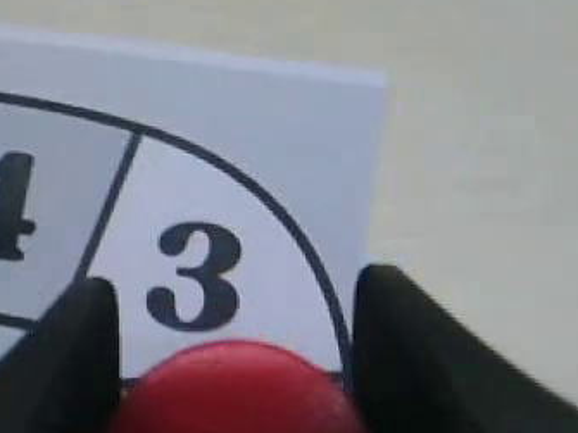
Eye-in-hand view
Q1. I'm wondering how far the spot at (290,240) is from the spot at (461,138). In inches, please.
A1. 1.8 in

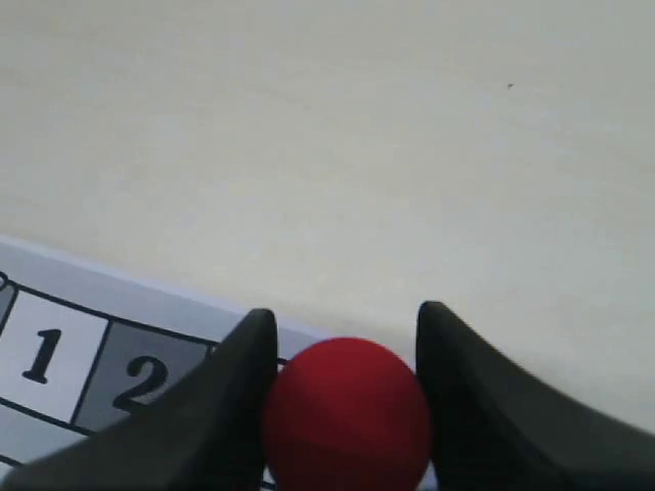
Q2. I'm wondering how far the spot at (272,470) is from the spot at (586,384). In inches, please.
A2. 5.7 in

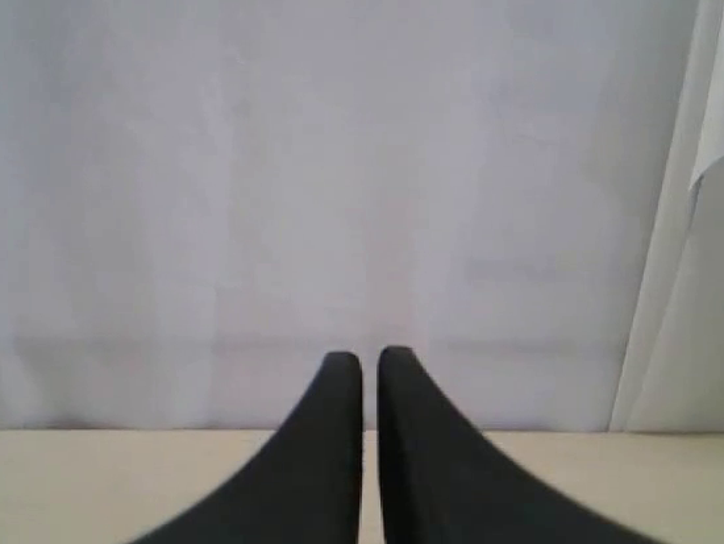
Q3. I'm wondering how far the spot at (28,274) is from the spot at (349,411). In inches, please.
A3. 28.5 in

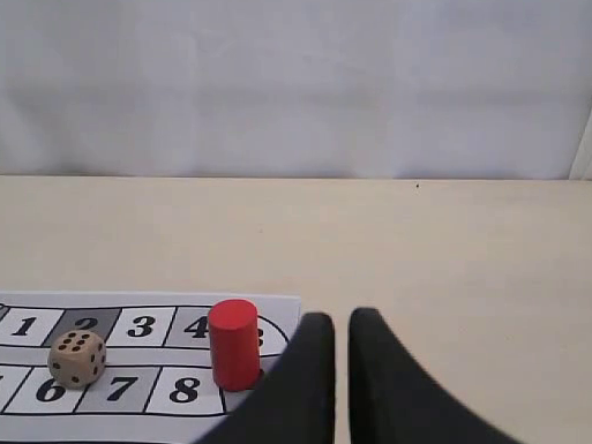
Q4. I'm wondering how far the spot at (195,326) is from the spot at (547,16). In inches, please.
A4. 20.3 in

